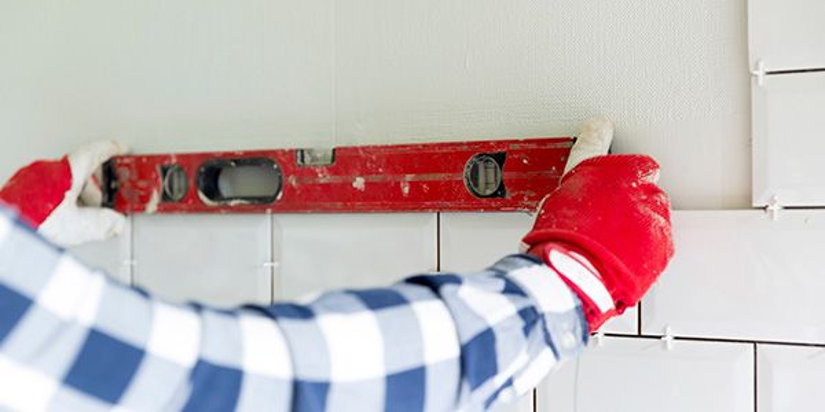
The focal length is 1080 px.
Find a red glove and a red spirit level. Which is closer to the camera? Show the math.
Red glove: at (605, 231), depth ~ 89.7 cm
Red spirit level: at (341, 179), depth ~ 110.7 cm
Comparison: 89.7 < 110.7
Closer to the camera: red glove
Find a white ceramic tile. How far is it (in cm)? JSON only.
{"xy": [495, 245], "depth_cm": 105.0}
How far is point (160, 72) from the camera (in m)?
1.211
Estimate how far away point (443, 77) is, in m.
1.085
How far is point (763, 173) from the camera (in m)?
0.966
